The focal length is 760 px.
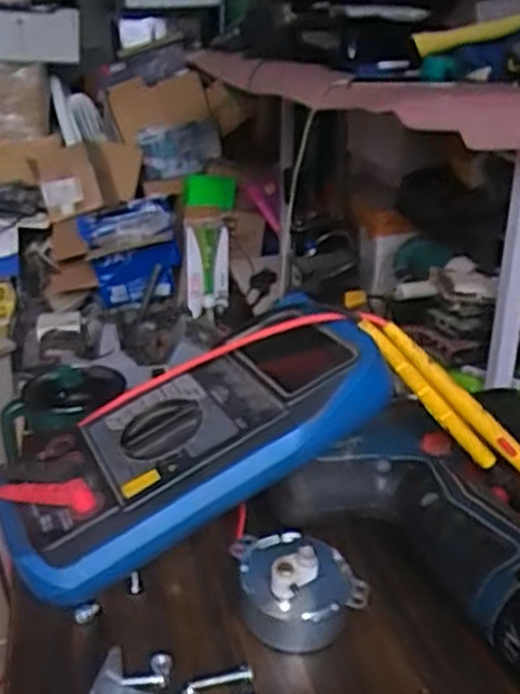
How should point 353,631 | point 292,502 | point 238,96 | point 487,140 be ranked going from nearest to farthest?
point 353,631 → point 292,502 → point 487,140 → point 238,96

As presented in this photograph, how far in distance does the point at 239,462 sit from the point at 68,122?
2155 mm

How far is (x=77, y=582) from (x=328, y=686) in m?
0.113

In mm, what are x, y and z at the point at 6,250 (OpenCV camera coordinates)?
(-764, -289, 2245)

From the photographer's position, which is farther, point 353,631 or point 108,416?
point 108,416

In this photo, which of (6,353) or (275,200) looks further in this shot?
(275,200)

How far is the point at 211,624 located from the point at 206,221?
186.1 cm

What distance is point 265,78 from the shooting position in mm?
1434

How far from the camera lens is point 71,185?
7.326 feet

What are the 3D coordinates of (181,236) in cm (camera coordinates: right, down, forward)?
(-22.1, -31.2, 212.9)

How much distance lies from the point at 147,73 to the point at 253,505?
2339 mm

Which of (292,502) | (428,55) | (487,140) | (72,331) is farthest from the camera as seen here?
(72,331)

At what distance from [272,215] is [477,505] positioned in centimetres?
197.9

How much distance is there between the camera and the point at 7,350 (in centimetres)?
191.9

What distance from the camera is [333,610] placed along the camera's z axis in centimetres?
33.3

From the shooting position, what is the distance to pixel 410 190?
1.756 metres

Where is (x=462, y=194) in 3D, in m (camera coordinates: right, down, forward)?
(0.445, -0.337, 1.687)

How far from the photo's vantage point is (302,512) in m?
0.386

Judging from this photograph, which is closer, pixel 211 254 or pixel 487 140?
pixel 487 140

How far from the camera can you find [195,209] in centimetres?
222.3

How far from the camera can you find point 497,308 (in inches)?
49.08

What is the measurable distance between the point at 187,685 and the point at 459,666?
0.117m

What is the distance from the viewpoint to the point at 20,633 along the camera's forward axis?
13.34 inches
